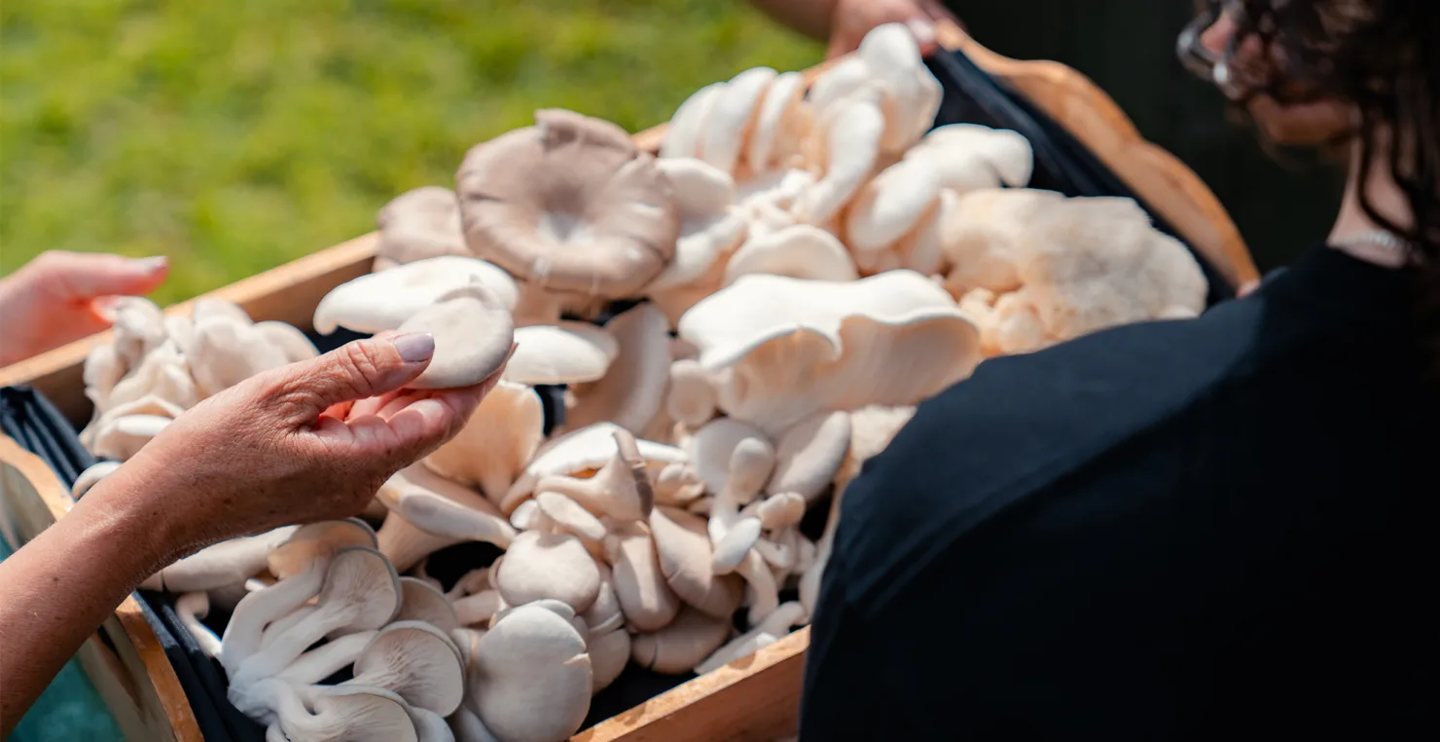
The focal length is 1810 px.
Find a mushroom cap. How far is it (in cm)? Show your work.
Pixel: (567, 204)
Edge pixels: (461, 170), (674, 242)
Span in the image = sqrt((674 - 461)**2 + (242 - 170)**2) = 225 px
Actual span ~ 11.0 cm
Distance = focal length * actual span / span in the image = 1810 * 11.0 / 225 = 88.5 cm
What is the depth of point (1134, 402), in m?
0.604
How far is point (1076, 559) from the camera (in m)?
0.598
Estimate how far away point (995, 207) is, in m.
0.919
